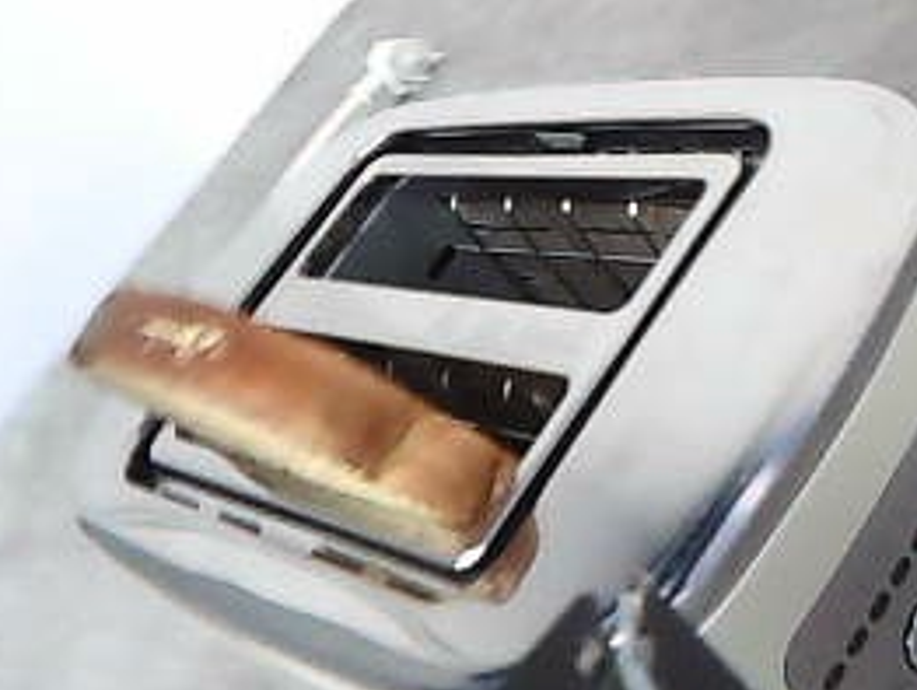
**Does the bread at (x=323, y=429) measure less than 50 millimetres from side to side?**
yes

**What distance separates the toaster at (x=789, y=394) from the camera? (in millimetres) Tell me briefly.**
Relative to the camera, the toaster at (x=789, y=394) sits at a depth of 268 millimetres.

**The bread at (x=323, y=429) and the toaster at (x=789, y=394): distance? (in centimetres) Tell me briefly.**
Measured point to point, the bread at (x=323, y=429) and the toaster at (x=789, y=394) are 8.7 centimetres apart.

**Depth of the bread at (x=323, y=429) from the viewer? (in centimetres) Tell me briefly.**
The estimated depth of the bread at (x=323, y=429) from the camera is 29.1 centimetres.

